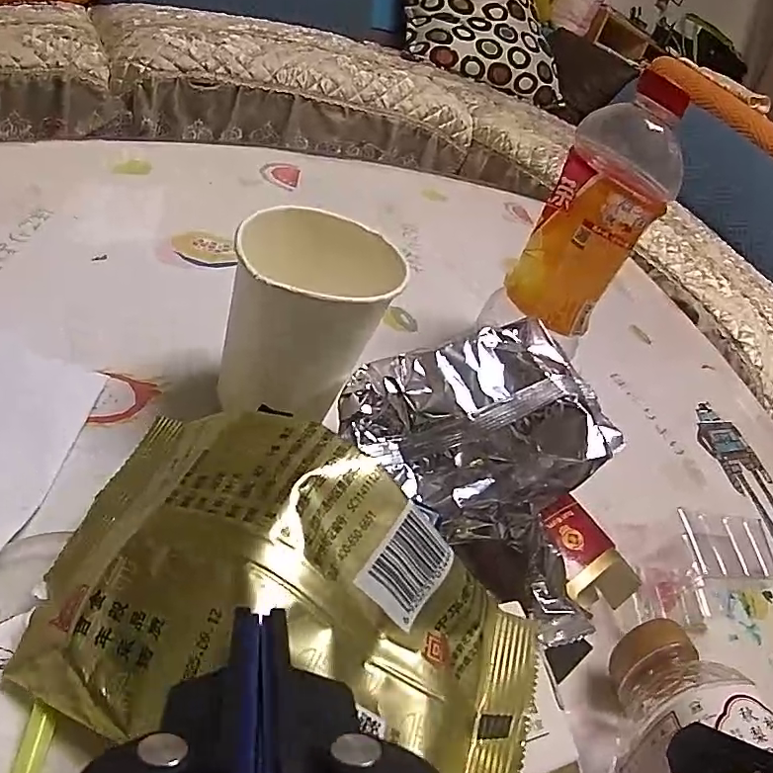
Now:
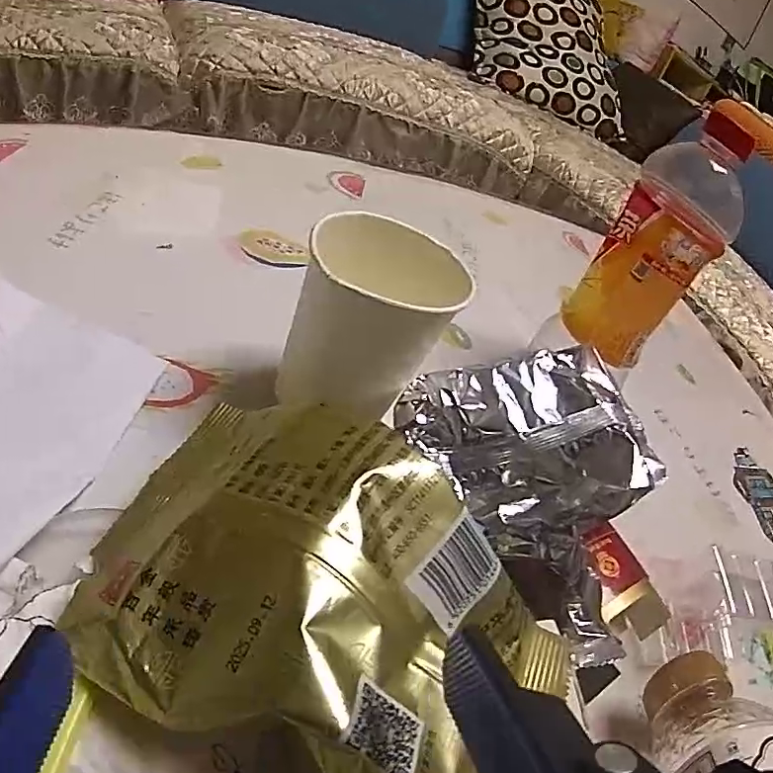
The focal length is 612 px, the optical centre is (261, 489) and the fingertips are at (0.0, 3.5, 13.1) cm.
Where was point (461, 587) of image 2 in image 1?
[413, 581]
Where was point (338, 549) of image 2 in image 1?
[281, 555]
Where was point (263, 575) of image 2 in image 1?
[207, 589]
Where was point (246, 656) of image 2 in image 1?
[198, 672]
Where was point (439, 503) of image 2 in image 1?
[382, 499]
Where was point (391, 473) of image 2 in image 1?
[330, 473]
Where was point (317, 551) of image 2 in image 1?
[260, 560]
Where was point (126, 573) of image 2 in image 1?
[76, 598]
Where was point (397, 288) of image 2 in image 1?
[327, 280]
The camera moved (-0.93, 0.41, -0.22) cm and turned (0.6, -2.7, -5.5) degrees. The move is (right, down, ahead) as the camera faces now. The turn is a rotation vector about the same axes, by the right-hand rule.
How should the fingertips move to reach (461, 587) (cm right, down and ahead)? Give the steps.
Same point in image 1: (413, 581)
Lens distortion: too large to triangulate
Depth by eye ≈ 15.9 cm
Right of the camera ≈ 5.5 cm
Down from the camera ≈ 2.7 cm
Offset = (right, down, depth) - fingertips = (5.5, 2.7, 15.9) - (0.0, 3.5, 13.1) = (5.5, -0.8, 2.8) cm
Would the fingertips close on that exact spot? no
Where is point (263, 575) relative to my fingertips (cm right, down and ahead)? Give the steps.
Same point in image 1: (207, 589)
Lens distortion: small
Corrected for the turn = (207, 589) rotated by (-0.6, 2.7, 5.5) degrees = (226, 591)
Disparity in x = 226 - 263 = -37 px
Pixels from centre = 226 - 261 = -35 px
Depth = (focal length * move right - pixels from centre * move ahead) / disparity = (612 * (-0.93) - (-35) * (-0.22)) / (-37) = (-569.16 - 7.7) / (-37) = -576.86 / (-37) = 15.6 cm
Right of the camera = (x - centre x) * depth / focal length = (263 - 261) * 15.6 / 612 = 0.1 cm
Down from the camera = (y - centre y) * depth / focal length = (575 - 489) * 15.6 / 612 = 2.2 cm
Offset = (right, down, depth) - fingertips = (0.1, 2.2, 15.6) - (0.0, 3.5, 13.1) = (0.1, -1.3, 2.5) cm
Would the fingertips close on that exact spot? no
